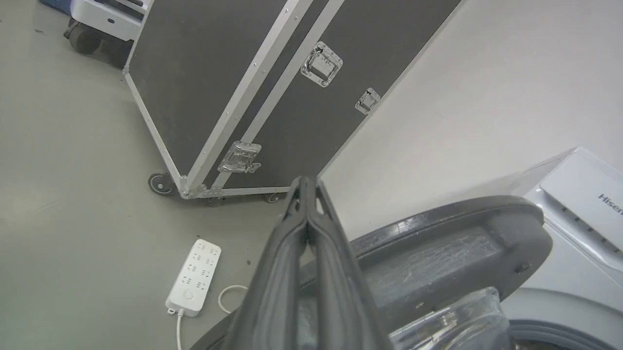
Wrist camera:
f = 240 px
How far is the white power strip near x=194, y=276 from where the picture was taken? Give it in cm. I'd estimate 72.2 cm.
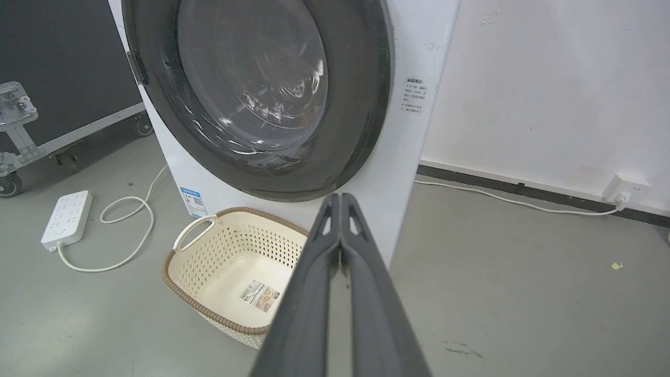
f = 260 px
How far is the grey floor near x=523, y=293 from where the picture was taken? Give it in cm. I'd estimate 63.4 cm.
